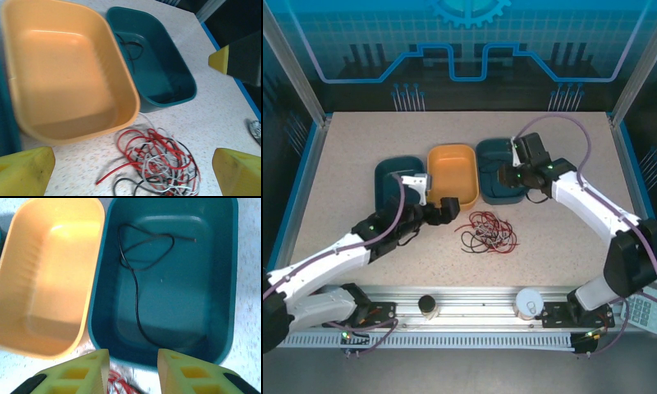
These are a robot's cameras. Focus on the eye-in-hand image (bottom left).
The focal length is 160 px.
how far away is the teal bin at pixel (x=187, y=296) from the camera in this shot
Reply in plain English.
The estimated depth of the teal bin at pixel (x=187, y=296) from the camera is 24 cm.
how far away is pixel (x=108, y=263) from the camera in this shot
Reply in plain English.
The estimated depth of pixel (x=108, y=263) from the camera is 23 cm.
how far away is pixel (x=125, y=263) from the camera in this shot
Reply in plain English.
The estimated depth of pixel (x=125, y=263) from the camera is 27 cm.
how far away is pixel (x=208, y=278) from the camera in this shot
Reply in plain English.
The estimated depth of pixel (x=208, y=278) from the camera is 23 cm.
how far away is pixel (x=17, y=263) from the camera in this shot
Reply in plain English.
The estimated depth of pixel (x=17, y=263) from the camera is 27 cm.
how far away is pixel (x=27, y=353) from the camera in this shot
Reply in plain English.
The estimated depth of pixel (x=27, y=353) from the camera is 21 cm.
